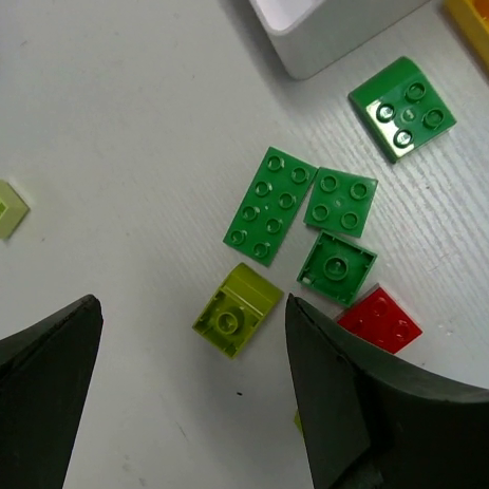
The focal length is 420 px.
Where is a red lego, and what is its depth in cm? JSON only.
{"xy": [375, 319], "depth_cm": 22.0}
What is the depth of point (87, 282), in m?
0.299
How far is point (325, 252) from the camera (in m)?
0.231
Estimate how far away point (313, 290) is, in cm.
24.7
